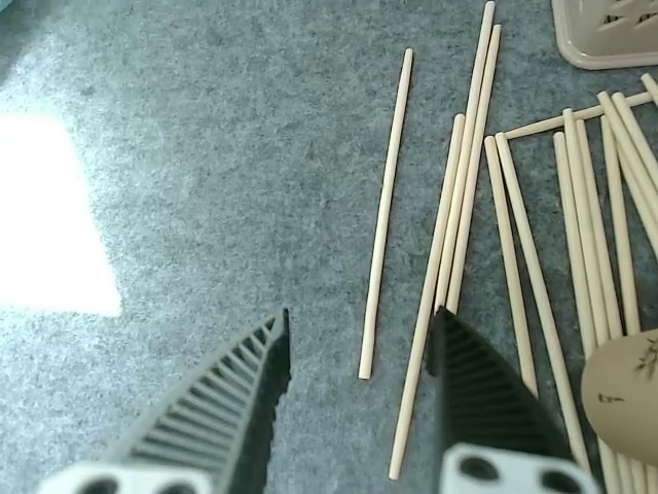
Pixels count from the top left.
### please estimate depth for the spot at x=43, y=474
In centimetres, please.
24.9 cm

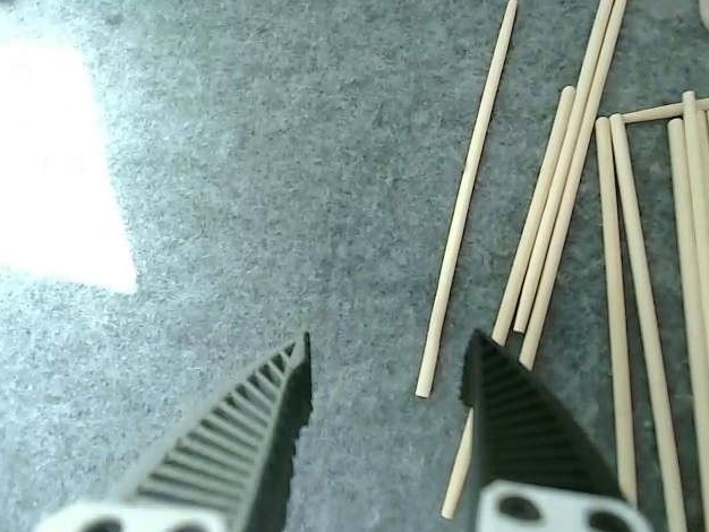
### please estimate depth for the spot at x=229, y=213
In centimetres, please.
25.0 cm

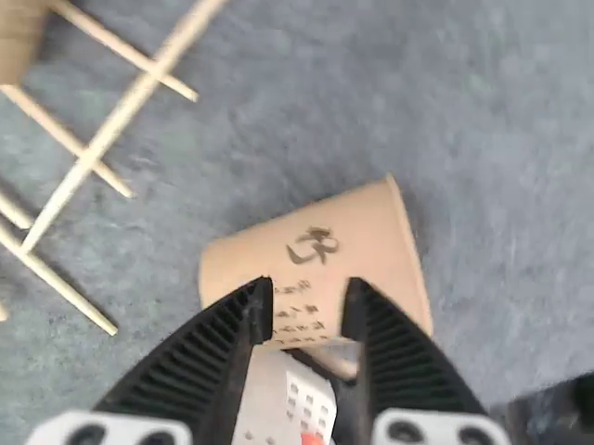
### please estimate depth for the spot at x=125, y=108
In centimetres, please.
19.3 cm

